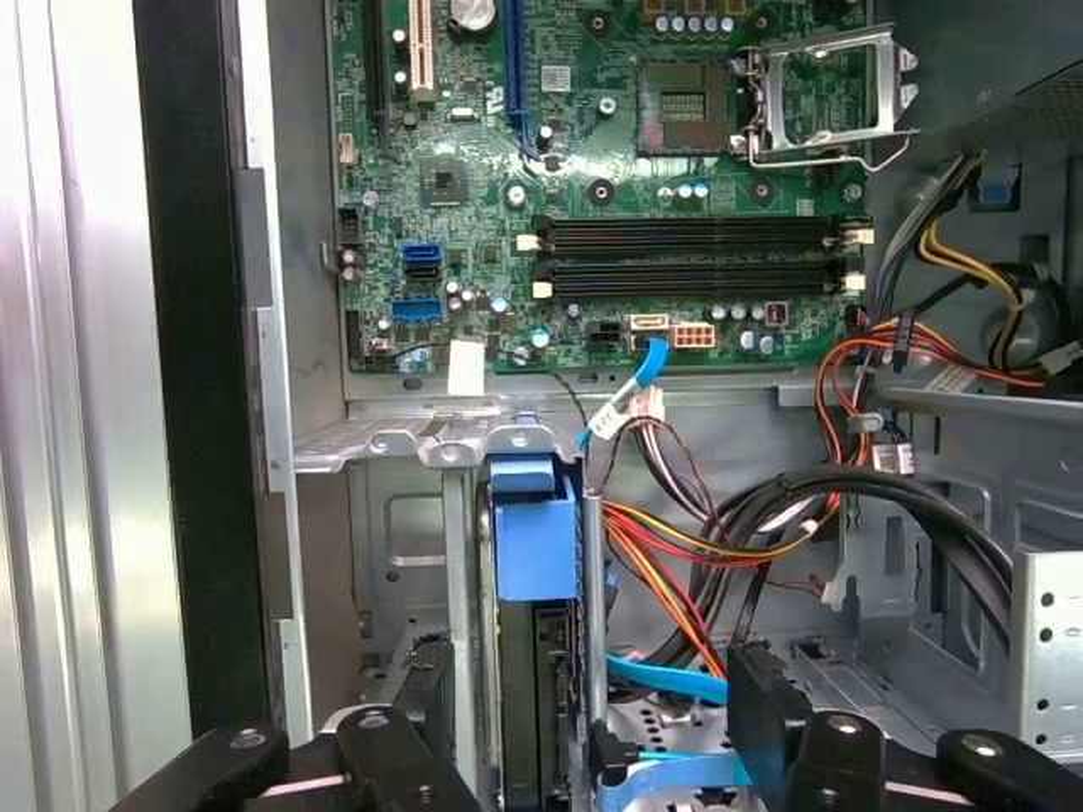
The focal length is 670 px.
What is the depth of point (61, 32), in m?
0.31
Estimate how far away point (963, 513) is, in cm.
23.5
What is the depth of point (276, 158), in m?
0.16
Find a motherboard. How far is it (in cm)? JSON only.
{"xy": [554, 202], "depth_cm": 30.9}
